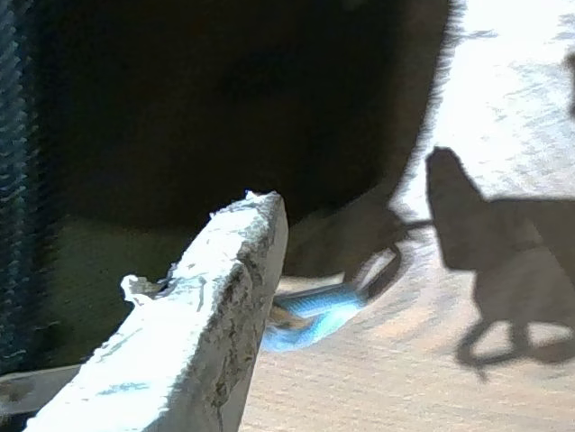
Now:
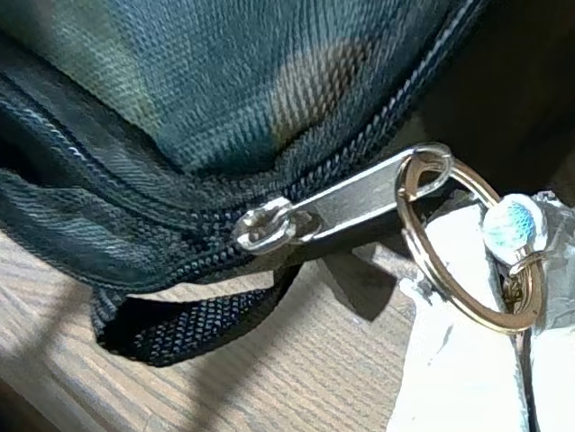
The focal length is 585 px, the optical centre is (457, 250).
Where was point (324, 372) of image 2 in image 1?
[272, 402]
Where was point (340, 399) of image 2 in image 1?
[297, 419]
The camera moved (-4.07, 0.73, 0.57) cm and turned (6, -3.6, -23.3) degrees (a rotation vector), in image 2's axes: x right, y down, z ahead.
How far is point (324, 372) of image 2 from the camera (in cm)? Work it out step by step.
Same point in image 1: (272, 402)
Lens distortion: small
Corrected for the turn = (272, 402) rotated by (-6, 3.6, 23.3) degrees = (249, 384)
Disparity in x = 249 - 324 = -75 px
Pixels from centre = 249 - 457 = -208 px
Depth = (focal length · move right - pixels from centre · move ahead) / disparity = (585 · (-4.07) - (-208) · 0.57) / (-75) = (-2380.95 - (-118.56)) / (-75) = -2262.39 / (-75) = 30.2 cm
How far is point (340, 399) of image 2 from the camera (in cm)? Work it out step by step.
Same point in image 1: (297, 419)
Lens distortion: small
Corrected for the turn = (297, 419) rotated by (-6, 3.6, 23.3) degrees = (264, 410)
Disparity in x = 264 - 340 = -76 px
Pixels from centre = 264 - 457 = -193 px
Depth = (focal length · move right - pixels from centre · move ahead) / disparity = (585 · (-4.07) - (-193) · 0.57) / (-76) = (-2380.95 - (-110.01)) / (-76) = -2270.94 / (-76) = 29.9 cm
